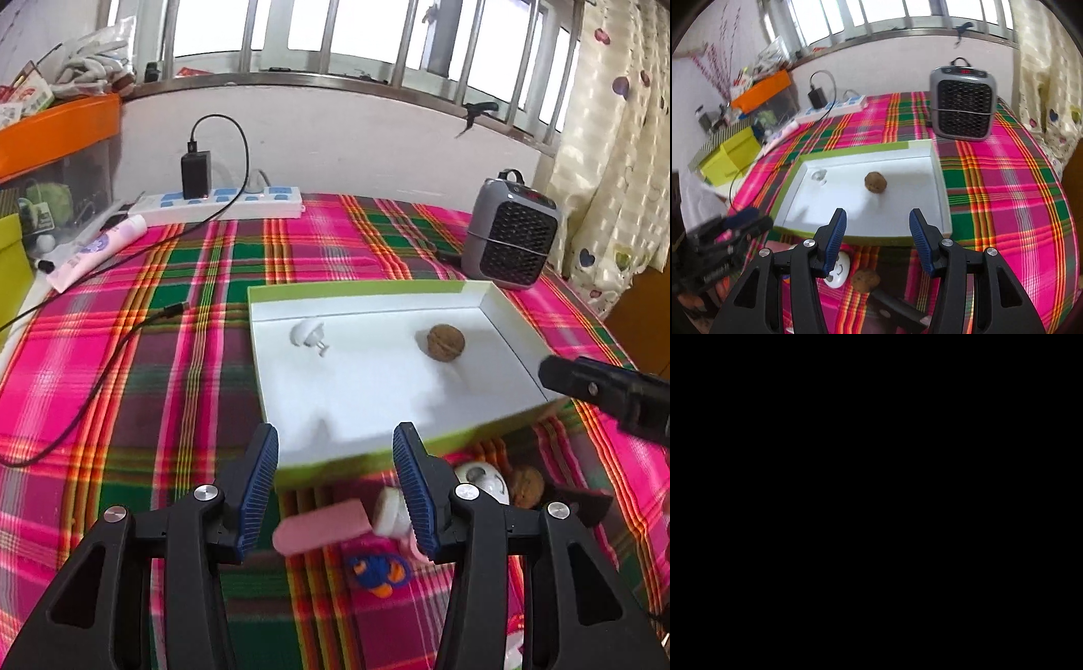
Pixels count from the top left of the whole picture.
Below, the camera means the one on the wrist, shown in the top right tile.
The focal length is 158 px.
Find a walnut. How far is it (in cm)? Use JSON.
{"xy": [875, 182], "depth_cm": 20.6}
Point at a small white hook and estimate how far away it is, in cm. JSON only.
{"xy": [819, 175], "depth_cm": 25.5}
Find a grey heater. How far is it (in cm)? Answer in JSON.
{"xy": [964, 103], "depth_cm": 20.1}
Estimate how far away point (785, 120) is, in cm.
54.6
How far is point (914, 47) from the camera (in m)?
0.389
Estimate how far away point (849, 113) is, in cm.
43.1
